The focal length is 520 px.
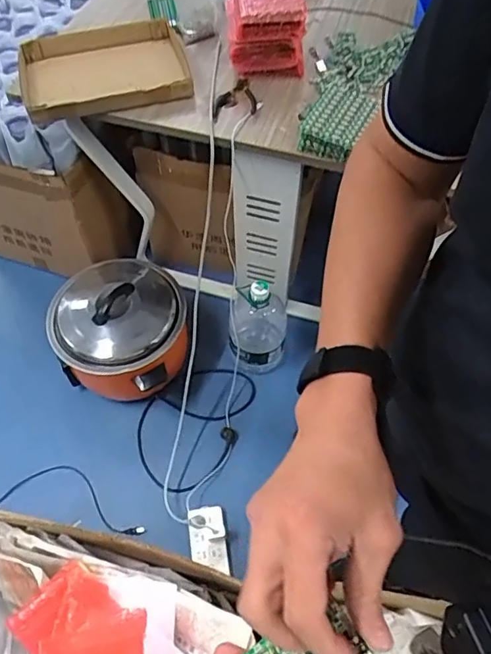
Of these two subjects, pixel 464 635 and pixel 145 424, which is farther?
pixel 145 424

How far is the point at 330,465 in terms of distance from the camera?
0.316 m

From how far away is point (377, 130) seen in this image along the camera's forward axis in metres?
0.438

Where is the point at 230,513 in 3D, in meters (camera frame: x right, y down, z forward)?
(-0.041, 0.517, 1.455)

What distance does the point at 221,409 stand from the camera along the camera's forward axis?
5.324ft

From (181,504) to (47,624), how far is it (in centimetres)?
60.4

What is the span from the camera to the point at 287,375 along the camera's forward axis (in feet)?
5.614

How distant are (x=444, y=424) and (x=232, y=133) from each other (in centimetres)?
92.0

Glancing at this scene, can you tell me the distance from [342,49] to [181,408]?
3.552ft

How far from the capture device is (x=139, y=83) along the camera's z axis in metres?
1.452

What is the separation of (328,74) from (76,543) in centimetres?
118.8

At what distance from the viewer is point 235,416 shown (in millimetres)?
1623

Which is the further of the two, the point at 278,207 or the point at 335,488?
the point at 278,207

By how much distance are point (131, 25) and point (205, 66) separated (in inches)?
10.34

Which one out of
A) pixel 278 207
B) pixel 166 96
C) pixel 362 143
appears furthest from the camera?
pixel 278 207

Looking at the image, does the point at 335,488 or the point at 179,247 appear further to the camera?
the point at 179,247

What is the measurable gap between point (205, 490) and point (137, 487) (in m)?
0.214

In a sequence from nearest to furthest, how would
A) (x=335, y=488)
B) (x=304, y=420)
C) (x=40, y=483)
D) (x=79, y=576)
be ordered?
(x=335, y=488) < (x=304, y=420) < (x=79, y=576) < (x=40, y=483)

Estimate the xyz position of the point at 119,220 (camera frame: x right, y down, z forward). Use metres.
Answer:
(-0.417, -0.351, 1.721)

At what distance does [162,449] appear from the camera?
153.0cm

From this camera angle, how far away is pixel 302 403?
0.368 metres

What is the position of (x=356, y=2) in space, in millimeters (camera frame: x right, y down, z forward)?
(320, -939, 1521)

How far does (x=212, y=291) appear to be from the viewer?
183.4 cm
